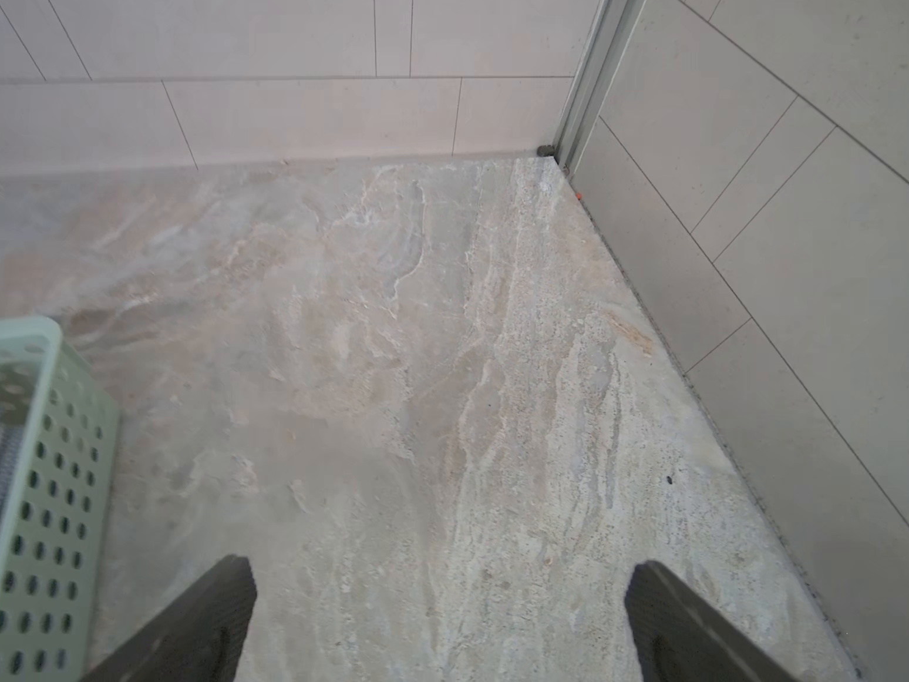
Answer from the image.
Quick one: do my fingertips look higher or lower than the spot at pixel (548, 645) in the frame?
Higher

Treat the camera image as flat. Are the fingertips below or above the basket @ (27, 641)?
Above

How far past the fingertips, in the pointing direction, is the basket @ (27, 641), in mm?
42 mm

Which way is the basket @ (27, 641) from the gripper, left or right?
Left

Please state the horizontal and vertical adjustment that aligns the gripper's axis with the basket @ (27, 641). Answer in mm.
196 mm left and 112 mm down

